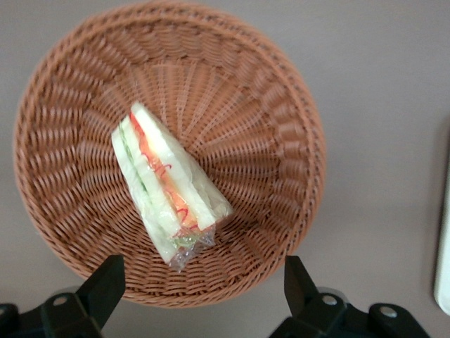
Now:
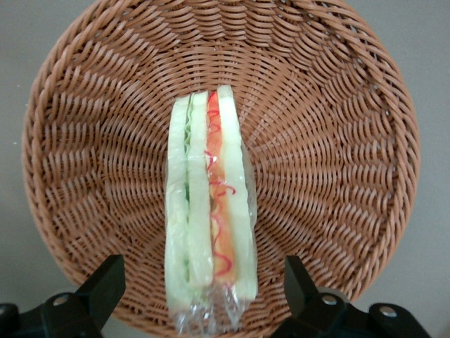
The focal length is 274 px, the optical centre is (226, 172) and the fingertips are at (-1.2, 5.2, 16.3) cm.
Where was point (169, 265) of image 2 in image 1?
[152, 236]
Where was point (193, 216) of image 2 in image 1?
[153, 198]
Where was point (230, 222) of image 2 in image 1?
[176, 185]
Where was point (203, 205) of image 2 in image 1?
[157, 187]
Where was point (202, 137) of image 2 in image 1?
[136, 145]
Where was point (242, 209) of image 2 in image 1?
[180, 173]
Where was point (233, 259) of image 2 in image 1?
[187, 206]
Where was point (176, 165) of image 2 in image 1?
[129, 174]
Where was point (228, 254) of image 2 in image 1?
[183, 206]
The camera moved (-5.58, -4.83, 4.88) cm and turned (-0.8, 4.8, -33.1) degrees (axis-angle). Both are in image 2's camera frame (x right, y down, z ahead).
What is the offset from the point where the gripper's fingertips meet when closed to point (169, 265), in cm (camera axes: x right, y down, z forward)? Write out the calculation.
Same point in image 1: (152, 236)
Lens distortion: small
Without the rotation = (152, 236) rotated by (0.8, -4.8, 33.1) degrees = (105, 175)
Shift in y = 175 − 265 = -90 px
Pixels from centre = 175 − 172 = 3 px
Depth = (focal length × move down − pixels from centre × move ahead) ÷ shift = (274 × (-4.83) − 3 × 4.88) ÷ (-90) = (-1323.42 − 14.64) ÷ (-90) = -1338.06 ÷ (-90) = 14.9 cm
Right of the camera = (x − centre x) × depth ÷ focal length = (169 − 226) × 14.9 ÷ 274 = -3.1 cm
Down from the camera = (y − centre y) × depth ÷ focal length = (265 − 172) × 14.9 ÷ 274 = 5.1 cm
Offset = (right, down, depth) − fingertips = (-3.1, 5.1, 14.9) − (-1.2, 5.2, 16.3) = (-1.9, -0.1, -1.4) cm
Between the fingers? yes
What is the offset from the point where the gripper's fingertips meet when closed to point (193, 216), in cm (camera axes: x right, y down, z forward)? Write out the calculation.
Same point in image 1: (153, 198)
Lens distortion: small
Without the rotation = (153, 198) rotated by (0.8, -4.8, 33.1) degrees = (128, 143)
Shift in y = 143 − 216 = -73 px
Pixels from centre = 143 − 172 = -29 px
Depth = (focal length × move down − pixels from centre × move ahead) ÷ shift = (274 × (-4.83) − (-29) × 4.88) ÷ (-73) = (-1323.42 − (-141.52)) ÷ (-73) = -1181.9 ÷ (-73) = 16.2 cm
Right of the camera = (x − centre x) × depth ÷ focal length = (193 − 226) × 16.2 ÷ 274 = -2.0 cm
Down from the camera = (y − centre y) × depth ÷ focal length = (216 − 172) × 16.2 ÷ 274 = 2.6 cm
Offset = (right, down, depth) − fingertips = (-2.0, 2.6, 16.2) − (-1.2, 5.2, 16.3) = (-0.8, -2.6, -0.1) cm
Between the fingers? no
